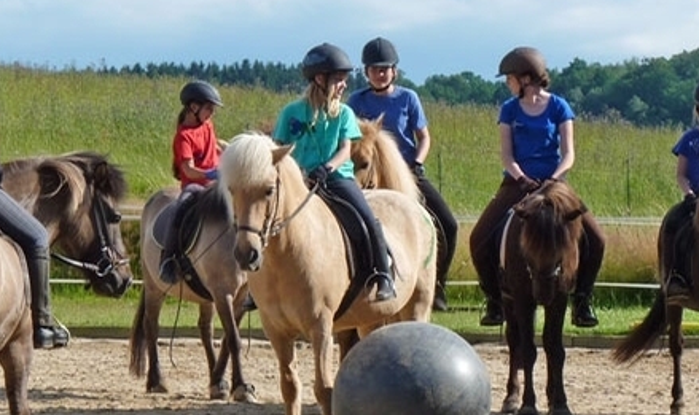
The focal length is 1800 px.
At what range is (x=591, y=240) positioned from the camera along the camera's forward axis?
14.3 metres

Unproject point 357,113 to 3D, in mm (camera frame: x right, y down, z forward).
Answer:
(64, -755, 14500)

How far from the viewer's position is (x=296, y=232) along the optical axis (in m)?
10.7

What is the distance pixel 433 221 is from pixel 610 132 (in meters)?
27.1

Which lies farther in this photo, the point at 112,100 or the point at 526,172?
the point at 112,100

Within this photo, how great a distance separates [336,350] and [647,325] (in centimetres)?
472

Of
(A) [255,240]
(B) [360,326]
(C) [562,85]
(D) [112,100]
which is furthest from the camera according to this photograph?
(C) [562,85]

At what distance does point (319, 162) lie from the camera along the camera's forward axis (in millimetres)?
11557

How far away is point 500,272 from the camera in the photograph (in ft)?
47.6

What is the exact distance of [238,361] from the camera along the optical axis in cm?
1461

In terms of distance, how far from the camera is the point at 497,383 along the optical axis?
16277 millimetres

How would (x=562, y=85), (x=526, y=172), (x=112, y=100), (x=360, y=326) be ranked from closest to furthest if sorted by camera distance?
1. (x=360, y=326)
2. (x=526, y=172)
3. (x=112, y=100)
4. (x=562, y=85)

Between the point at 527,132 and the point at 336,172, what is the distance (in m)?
3.10

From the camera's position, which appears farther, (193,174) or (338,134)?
(193,174)

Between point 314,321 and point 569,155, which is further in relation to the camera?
point 569,155

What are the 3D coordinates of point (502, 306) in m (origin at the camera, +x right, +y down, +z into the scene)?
(1.25, 0.81, 14.83)

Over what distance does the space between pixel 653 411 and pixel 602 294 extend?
375 inches

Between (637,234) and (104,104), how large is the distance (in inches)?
711

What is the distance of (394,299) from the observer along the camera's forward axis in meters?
11.7

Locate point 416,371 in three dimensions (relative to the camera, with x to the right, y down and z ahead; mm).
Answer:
(381, 934, 10263)

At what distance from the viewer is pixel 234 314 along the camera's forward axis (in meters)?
14.7

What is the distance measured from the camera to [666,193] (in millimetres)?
33738

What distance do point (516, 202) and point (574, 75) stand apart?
64452 mm
